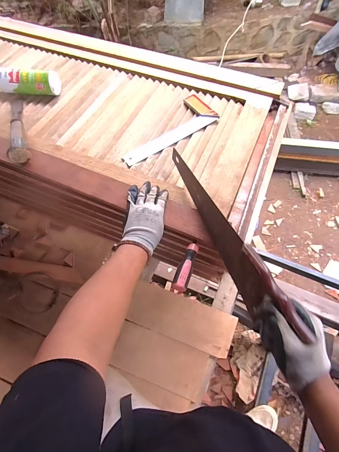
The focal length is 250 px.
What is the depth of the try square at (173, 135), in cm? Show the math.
Opposite edges: (122, 158), (211, 108)
Physical size ≈ 28.7 cm
Size in pixels = √((211 − 122)² + (158 − 108)²) = 102 px
Distance = focal length × physical size / size in pixels = 250 × 28.7 / 102 = 70.3 cm
